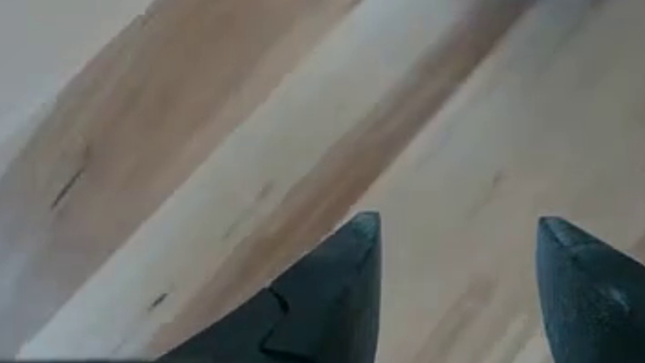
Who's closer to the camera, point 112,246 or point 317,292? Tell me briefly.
Looks like point 317,292.
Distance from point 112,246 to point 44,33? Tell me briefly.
About 6.6 centimetres, straight-line.
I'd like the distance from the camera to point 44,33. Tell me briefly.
Roughly 18.6 centimetres from the viewpoint.
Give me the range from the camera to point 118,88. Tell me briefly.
18.8 centimetres.
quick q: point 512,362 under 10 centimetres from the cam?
nope
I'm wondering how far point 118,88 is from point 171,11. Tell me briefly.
Just about 2.8 centimetres.
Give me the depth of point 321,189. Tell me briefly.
About 19.5 centimetres.
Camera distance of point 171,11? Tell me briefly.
18.9 centimetres or so.
